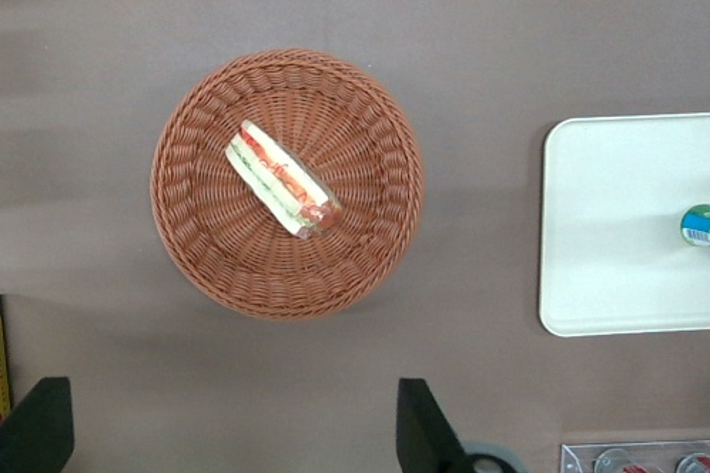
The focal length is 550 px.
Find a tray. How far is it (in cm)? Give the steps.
Location: (619, 231)
Endpoints: (635, 116), (635, 332)
Size in pixels = 332 - 116 = 216 px
Physical size: about 25.4 cm
Depth = focal length * physical size / size in pixels = 550 * 25.4 / 216 = 64.7 cm
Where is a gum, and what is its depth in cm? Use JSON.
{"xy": [707, 228], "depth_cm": 58.9}
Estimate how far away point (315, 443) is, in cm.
67.0
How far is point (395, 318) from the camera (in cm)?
64.9
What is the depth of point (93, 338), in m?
0.648
